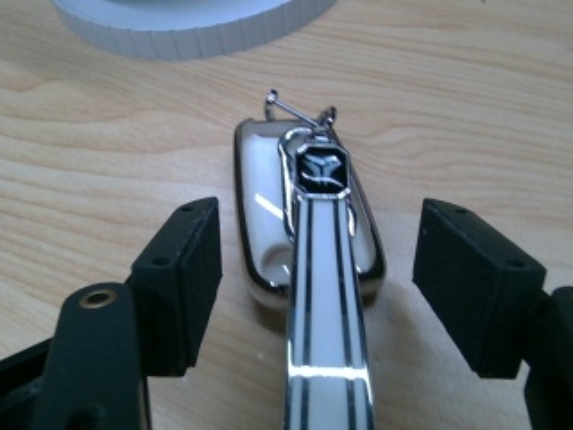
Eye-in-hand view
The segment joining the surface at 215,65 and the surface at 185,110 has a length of 2.9 cm.
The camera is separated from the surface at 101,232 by 13.6 cm.
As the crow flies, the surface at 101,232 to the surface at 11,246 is 3.2 cm.
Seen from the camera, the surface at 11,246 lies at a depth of 13.5 cm.
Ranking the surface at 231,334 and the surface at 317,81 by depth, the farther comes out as the surface at 317,81.
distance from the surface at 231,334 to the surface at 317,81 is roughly 10.9 cm
